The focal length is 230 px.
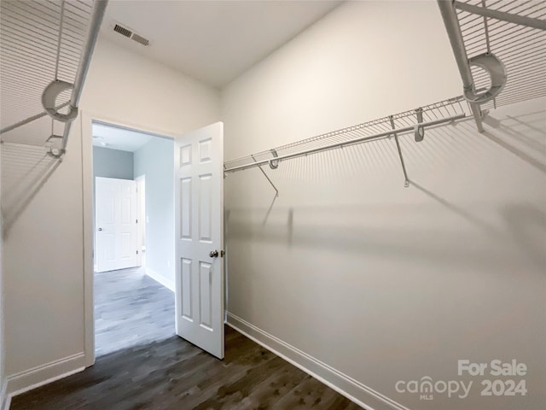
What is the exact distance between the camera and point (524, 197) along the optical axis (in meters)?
1.08

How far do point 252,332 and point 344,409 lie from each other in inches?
44.0

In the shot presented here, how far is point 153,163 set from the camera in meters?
4.67

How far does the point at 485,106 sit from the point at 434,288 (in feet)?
3.26

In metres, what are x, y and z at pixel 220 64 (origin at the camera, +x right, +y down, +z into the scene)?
(-0.55, -1.47, 2.43)

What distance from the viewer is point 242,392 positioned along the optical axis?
1729mm

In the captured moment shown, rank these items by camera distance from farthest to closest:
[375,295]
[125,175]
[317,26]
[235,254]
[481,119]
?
[125,175] → [235,254] → [317,26] → [375,295] → [481,119]

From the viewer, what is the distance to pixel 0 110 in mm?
1613

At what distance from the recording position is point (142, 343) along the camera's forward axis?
92.0 inches

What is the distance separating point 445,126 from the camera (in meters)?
1.28

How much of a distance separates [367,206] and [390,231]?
0.22m

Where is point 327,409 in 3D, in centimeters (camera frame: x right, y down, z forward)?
(37, 140, 158)

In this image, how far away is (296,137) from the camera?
204 centimetres

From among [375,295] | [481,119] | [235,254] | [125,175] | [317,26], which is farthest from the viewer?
[125,175]

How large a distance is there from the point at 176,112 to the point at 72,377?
255cm

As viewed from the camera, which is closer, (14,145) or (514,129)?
(514,129)

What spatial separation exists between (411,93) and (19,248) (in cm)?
293

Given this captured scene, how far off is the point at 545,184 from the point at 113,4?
2838 mm

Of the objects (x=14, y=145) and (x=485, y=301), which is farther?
(x=14, y=145)

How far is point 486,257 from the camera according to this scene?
1176 millimetres

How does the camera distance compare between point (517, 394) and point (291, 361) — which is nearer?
point (517, 394)

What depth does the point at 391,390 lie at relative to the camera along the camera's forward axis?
1498 mm

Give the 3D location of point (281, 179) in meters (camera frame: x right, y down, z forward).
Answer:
(0.08, -0.23, 2.14)
